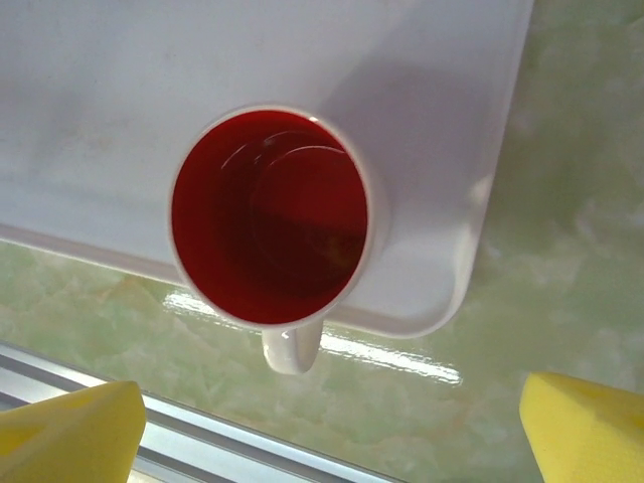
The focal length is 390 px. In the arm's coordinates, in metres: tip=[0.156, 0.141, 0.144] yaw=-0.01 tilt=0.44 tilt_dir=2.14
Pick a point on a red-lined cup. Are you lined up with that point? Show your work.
Red-lined cup: at (271, 216)
Where the gripper would land: (388, 291)
Offset right in the picture ≈ -0.064 m
Offset up in the picture ≈ 0.043 m
Picture right, in the arm's axes = (cos(yaw), sin(yaw)) = (cos(-0.01), sin(-0.01)) = (1.000, -0.010)
Picture up, in the arm's axes = (-sin(yaw), cos(yaw)) = (0.010, 1.000)
Move = offset right * picture right + offset up * picture up = -0.064 * (1.000, -0.010) + 0.043 * (0.010, 1.000) = (-0.064, 0.044) m
Target = tip + move = (0.156, 0.141) + (-0.064, 0.044) = (0.092, 0.185) m
Length of the move = sqrt((-0.064)^2 + 0.044^2) = 0.078 m
Lined up (within 0.02 m)? 0.078 >= 0.02, so no
